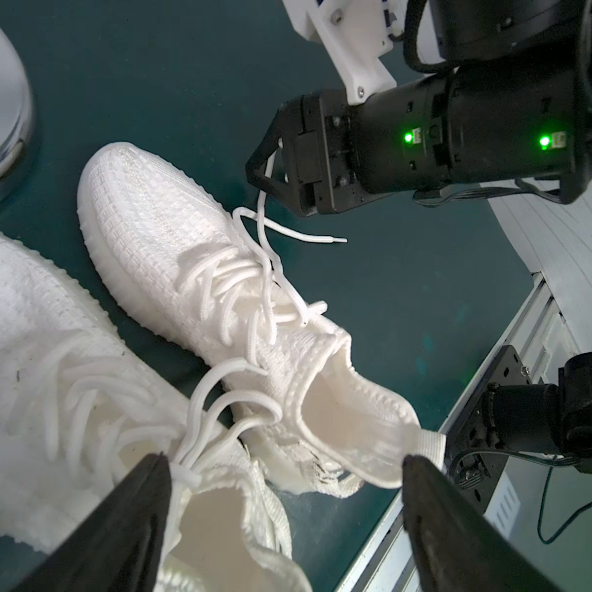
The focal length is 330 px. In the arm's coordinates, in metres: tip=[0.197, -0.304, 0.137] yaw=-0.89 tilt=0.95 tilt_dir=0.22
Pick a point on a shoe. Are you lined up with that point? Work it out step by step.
Shoe: at (6, 403)
Spot straight below the gripper: (214, 456)
Error right in the picture ≈ -0.078 m
Error up in the picture ≈ 0.020 m
Picture right, in the arm's axes = (cos(yaw), sin(yaw)) = (cos(-0.89), sin(-0.89)) = (0.629, -0.777)
Picture up, in the arm's axes = (-sin(yaw), cos(yaw)) = (0.777, 0.629)
Move = error right × picture right + error up × picture up = -0.078 × (0.629, -0.777) + 0.020 × (0.777, 0.629) = (-0.034, 0.073) m
Goal = tip + move = (0.197, -0.304) + (-0.034, 0.073) = (0.163, -0.231) m
Distance to move = √((-0.034)² + 0.073²) = 0.081 m
Lined up (within 0.02 m)? 0.081 ≥ 0.02, so no
